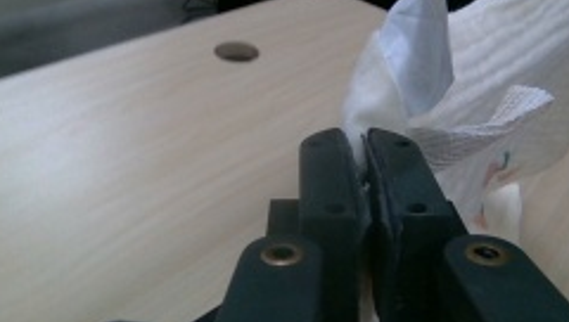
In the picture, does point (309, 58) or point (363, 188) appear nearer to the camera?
point (363, 188)

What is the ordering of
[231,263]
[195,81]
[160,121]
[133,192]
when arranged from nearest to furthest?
[231,263], [133,192], [160,121], [195,81]

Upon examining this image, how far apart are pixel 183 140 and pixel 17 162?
0.405 ft

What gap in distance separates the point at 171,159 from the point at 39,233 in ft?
0.36

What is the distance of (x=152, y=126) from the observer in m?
0.44

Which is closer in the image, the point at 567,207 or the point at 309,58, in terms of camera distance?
the point at 567,207

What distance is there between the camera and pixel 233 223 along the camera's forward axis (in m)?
0.36

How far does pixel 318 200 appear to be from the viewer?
0.265 ft

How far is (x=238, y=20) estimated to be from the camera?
62.2cm

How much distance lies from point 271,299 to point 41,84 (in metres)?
0.47

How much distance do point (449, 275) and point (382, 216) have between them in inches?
0.64

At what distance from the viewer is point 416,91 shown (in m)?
0.12

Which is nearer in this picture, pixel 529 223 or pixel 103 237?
pixel 103 237

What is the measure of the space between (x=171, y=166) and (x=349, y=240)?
34.2cm

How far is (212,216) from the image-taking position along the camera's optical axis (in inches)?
14.45

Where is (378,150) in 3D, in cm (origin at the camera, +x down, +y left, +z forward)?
(-0.2, -1.7, 9.5)

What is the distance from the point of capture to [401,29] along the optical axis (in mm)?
114

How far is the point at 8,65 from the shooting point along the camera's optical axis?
1557 millimetres

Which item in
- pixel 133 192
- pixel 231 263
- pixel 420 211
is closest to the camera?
pixel 420 211

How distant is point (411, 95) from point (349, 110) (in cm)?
1.8

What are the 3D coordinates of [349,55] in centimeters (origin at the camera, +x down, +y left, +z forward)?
(-12.0, -7.5, 58.0)

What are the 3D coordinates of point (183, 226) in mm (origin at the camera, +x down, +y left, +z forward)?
(44, 69, 358)

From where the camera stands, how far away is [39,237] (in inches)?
13.34
